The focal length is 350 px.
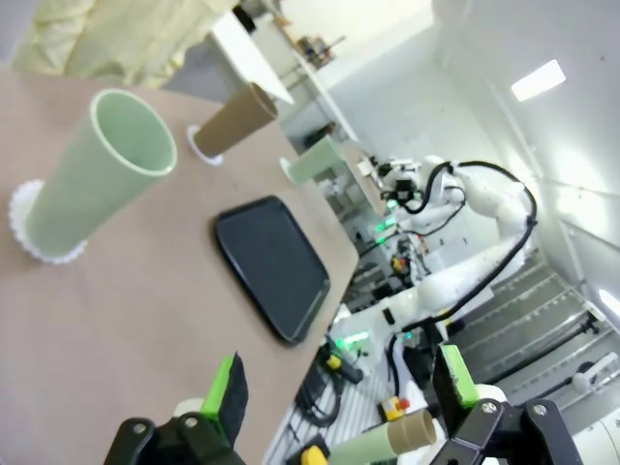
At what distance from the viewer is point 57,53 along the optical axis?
0.52m

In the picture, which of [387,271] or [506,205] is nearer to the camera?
[506,205]

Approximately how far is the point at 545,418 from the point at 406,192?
3.794 ft

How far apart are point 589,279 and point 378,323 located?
4.47 meters

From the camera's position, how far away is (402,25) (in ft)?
10.85

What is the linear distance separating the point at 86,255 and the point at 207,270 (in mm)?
199

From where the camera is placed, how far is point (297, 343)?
577mm

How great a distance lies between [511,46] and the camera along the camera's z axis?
104.58 inches

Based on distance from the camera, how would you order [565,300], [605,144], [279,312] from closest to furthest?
[279,312], [605,144], [565,300]

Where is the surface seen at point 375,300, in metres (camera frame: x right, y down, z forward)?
(0.497, 0.485, 2.672)

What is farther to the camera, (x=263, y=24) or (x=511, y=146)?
(x=511, y=146)

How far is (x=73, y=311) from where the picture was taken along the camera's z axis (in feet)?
0.92

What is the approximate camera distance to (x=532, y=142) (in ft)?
11.40

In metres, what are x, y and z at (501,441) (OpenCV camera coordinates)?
(0.062, 0.066, 0.090)

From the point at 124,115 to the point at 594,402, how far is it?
3447mm

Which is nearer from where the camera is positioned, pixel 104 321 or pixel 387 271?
pixel 104 321

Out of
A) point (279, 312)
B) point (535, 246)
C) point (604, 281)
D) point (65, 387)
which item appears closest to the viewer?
point (65, 387)

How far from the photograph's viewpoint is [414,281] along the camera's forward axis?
2546mm

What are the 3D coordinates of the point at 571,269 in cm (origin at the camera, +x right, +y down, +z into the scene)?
(374.2, 45.9, 410.3)

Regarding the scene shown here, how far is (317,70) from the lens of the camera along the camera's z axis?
12.401 ft

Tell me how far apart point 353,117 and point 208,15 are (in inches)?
163.59

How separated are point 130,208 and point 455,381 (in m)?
0.43

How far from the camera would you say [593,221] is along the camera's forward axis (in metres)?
3.06
